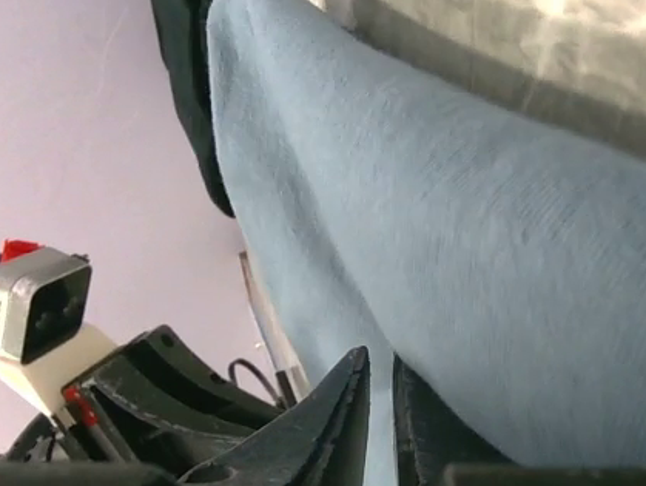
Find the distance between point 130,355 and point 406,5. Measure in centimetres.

About 24.2 cm

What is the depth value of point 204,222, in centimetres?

About 73.7 cm

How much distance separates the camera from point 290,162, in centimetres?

About 16.8 cm

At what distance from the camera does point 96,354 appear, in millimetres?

About 309 mm

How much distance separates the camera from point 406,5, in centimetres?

About 11.9 cm

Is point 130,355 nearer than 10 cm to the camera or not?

No

